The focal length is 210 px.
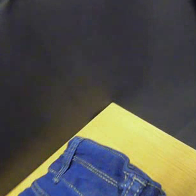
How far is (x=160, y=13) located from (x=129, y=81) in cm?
12.9

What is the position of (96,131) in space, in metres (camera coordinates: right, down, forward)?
(-0.002, 0.051, 0.267)

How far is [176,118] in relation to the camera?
0.362 meters

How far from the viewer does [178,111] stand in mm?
359

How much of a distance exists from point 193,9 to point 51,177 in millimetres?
359

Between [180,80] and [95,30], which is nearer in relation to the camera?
[95,30]

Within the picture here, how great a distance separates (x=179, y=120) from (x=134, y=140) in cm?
17.8

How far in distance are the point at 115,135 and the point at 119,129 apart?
1.1 cm

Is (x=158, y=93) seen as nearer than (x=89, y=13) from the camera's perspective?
No

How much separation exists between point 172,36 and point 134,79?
10.3 centimetres

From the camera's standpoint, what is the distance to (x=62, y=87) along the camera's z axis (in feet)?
0.817

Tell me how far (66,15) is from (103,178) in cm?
20.3

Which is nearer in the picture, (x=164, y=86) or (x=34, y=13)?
(x=34, y=13)

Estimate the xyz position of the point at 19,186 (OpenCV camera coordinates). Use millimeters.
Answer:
(-117, 140, 253)

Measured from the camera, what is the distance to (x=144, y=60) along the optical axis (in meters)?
0.293

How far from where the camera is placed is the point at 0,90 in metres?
0.212

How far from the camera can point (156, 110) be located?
33.8cm

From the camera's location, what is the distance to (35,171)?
26.1cm

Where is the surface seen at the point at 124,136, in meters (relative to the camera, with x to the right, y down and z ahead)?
(0.032, 0.053, 0.242)

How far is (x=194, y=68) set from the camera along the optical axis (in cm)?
33.8

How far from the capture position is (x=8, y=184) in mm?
250
